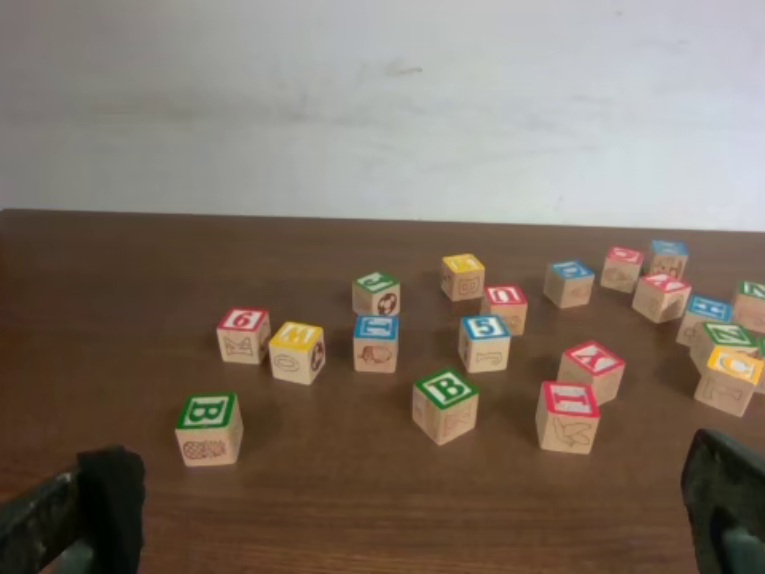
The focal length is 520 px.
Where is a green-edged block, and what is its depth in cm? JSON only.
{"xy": [207, 412], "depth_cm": 30.2}
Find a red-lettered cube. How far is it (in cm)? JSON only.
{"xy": [243, 329], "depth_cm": 38.3}
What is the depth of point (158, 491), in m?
0.291
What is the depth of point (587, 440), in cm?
31.0
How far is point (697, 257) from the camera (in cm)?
54.8
